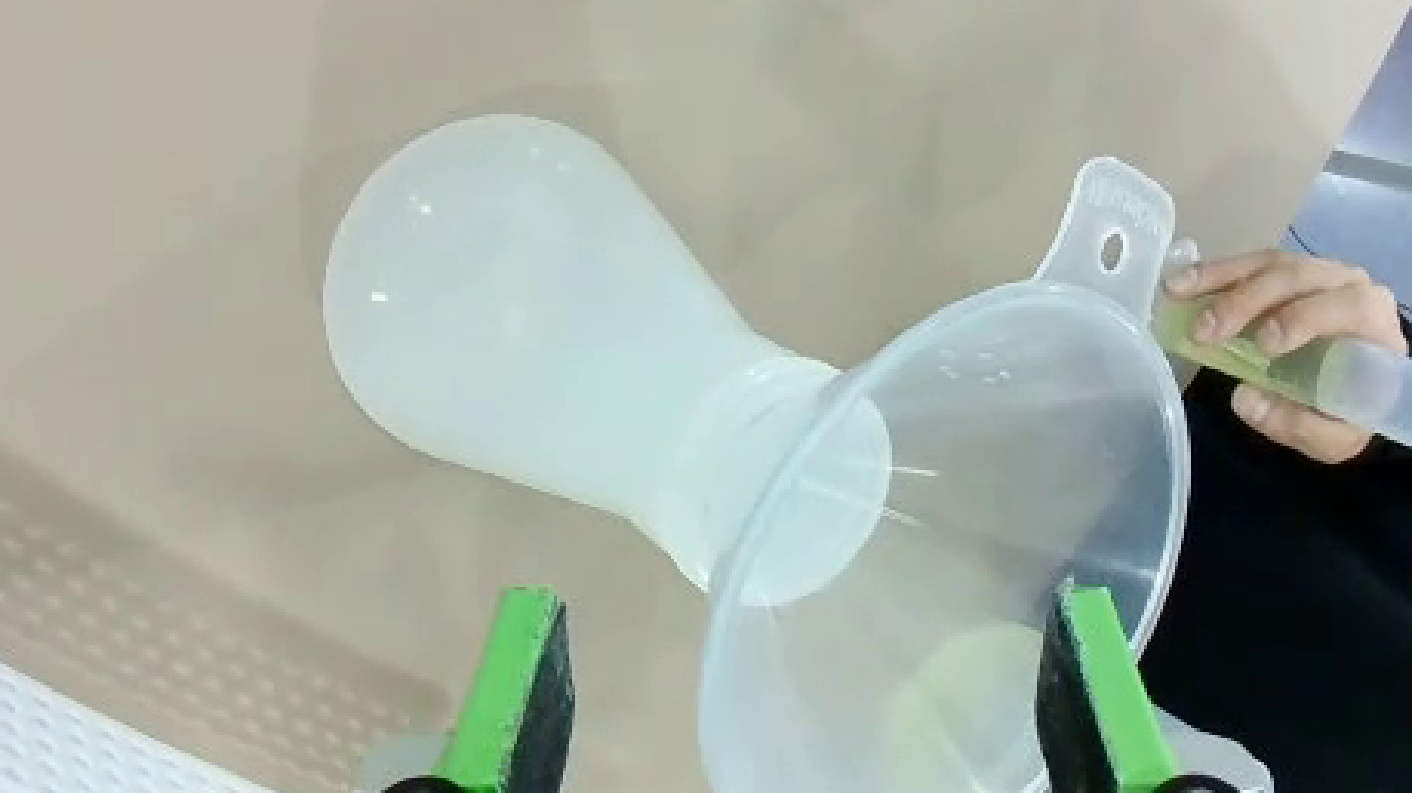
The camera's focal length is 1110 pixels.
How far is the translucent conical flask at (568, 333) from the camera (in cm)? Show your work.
Real size ≈ 10.0 cm
Opposite edges: (479, 470), (651, 208)
Size in the image = √((651 - 479)² + (470 - 208)²) = 313 px
Depth = focal length × real size / size in the image = 1110 × 10.0 / 313 = 35.5 cm
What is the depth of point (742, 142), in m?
0.367
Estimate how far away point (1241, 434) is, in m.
0.578
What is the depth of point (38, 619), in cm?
27.7
